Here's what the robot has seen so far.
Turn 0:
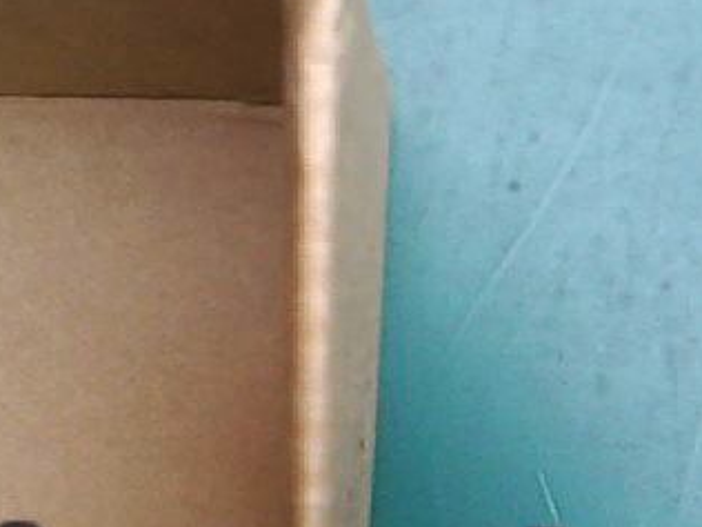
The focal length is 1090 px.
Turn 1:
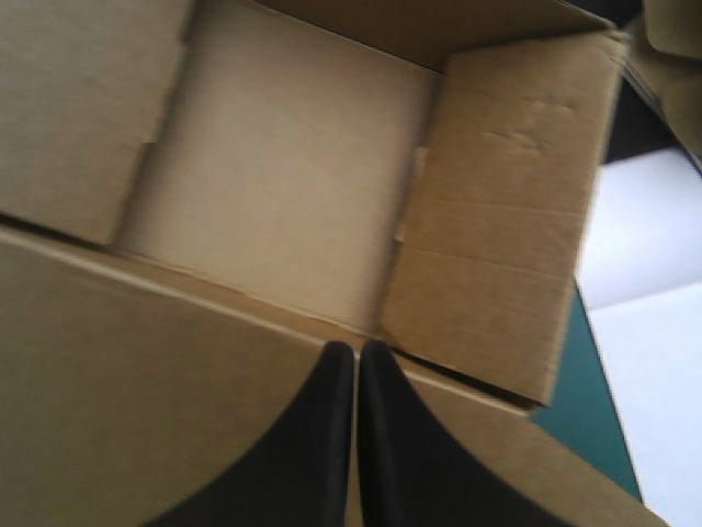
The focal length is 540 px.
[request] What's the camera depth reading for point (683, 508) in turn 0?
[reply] Approx. 19.9 centimetres
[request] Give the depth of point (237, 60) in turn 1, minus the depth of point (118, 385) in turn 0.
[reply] 13.9 centimetres
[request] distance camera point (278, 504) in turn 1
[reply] Approx. 6.3 centimetres
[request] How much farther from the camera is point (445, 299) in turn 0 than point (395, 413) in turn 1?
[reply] 11.4 centimetres
